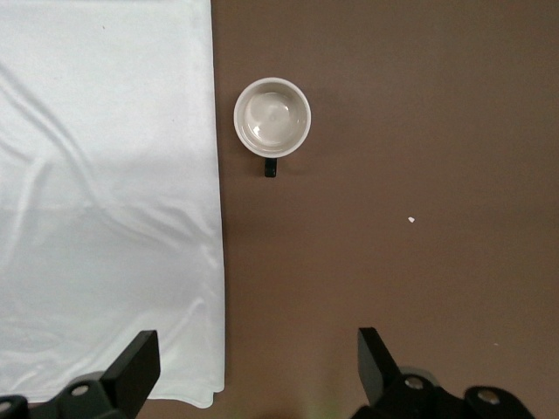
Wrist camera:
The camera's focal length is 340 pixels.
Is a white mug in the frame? Yep.
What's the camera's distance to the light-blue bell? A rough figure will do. No light-blue bell in view.
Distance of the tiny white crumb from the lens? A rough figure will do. 54 centimeters.
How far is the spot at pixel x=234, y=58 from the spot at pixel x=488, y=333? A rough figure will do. 62 centimeters.
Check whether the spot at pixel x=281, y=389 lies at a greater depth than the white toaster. Not visible.
